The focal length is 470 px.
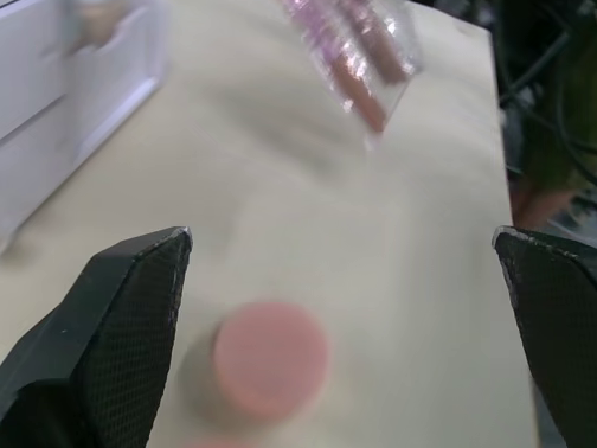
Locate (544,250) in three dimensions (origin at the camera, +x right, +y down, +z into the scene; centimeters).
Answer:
(4.5, 0.5, 8.4)

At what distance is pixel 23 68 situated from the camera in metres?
0.192

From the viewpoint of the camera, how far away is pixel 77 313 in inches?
2.50

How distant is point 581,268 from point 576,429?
0.083ft

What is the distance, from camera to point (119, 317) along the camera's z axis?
0.066 m

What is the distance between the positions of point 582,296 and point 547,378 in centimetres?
1.8

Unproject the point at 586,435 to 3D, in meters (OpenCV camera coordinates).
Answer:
(0.044, 0.032, 0.070)

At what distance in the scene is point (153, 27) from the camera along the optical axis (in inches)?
12.63

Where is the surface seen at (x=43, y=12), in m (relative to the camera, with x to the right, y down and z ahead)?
(-0.111, -0.092, 0.197)

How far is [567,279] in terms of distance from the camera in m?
0.076

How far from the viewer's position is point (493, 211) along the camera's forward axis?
0.371m

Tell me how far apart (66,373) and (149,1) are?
12.29 inches

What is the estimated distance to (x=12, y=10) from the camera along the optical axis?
186mm

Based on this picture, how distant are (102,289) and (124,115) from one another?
0.280 meters

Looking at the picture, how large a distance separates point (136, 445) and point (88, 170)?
0.260 meters

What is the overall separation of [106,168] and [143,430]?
0.259 metres

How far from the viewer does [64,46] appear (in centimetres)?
21.9

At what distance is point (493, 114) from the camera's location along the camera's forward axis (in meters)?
0.491
